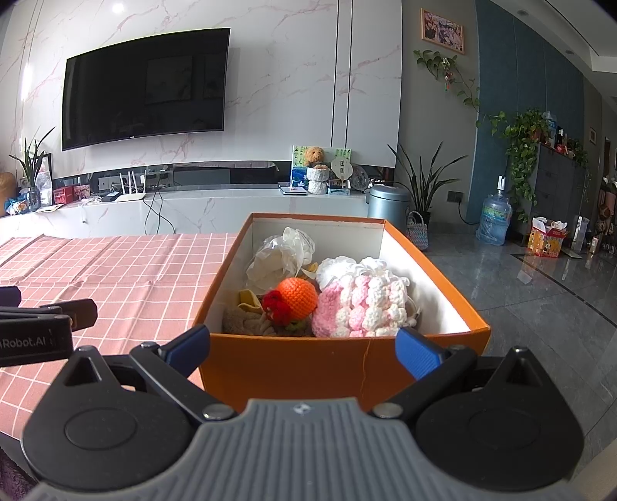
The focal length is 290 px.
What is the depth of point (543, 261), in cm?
172.4
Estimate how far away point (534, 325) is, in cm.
98.4
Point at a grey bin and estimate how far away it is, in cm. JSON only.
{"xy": [388, 202], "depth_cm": 152.1}
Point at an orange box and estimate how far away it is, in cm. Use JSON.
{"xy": [243, 367], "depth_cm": 17.7}
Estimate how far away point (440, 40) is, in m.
1.57
